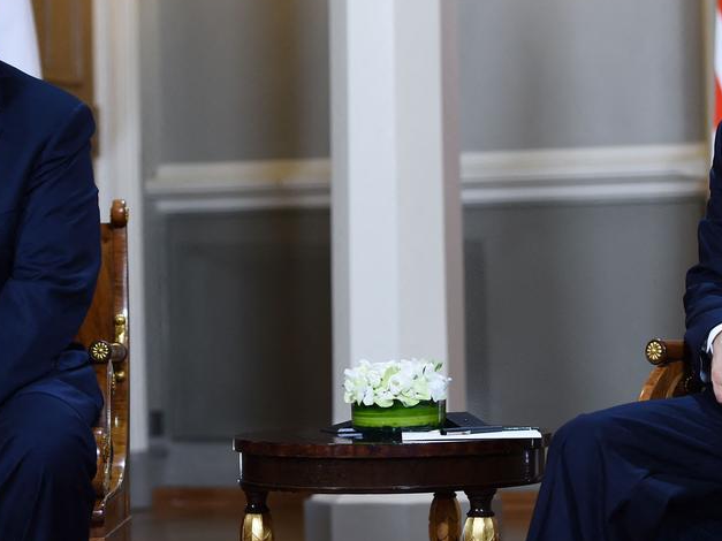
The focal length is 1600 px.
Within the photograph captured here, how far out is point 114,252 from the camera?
311 cm

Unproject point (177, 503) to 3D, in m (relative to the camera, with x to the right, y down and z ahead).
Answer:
(-0.70, 0.89, 6.15)

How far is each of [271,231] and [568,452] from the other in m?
3.70

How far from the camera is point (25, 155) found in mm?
2718

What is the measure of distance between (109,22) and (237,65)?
51cm

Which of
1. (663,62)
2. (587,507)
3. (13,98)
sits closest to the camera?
(587,507)

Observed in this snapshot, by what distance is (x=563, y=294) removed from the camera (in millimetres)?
5593

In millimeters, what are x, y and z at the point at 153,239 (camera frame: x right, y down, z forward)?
(-801, -118, 6176)

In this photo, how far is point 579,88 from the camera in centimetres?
557

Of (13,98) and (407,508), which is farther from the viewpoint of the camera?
(407,508)

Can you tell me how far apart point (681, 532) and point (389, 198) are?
7.01ft

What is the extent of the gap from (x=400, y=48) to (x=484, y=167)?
129cm

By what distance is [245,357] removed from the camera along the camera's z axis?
608 centimetres

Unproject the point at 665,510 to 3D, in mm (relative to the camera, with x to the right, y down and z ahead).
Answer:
(447, 353, 2364)

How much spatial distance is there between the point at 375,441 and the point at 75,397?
1.67 feet

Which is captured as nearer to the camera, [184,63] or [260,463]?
[260,463]

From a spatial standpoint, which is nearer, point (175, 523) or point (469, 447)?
point (469, 447)

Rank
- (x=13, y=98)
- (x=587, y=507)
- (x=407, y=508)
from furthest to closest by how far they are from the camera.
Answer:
1. (x=407, y=508)
2. (x=13, y=98)
3. (x=587, y=507)

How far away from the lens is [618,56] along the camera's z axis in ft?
18.1

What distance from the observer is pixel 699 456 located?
2.46 m

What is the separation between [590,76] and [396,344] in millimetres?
1614

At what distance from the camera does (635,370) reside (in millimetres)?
5543

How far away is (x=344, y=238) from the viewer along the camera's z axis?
447cm
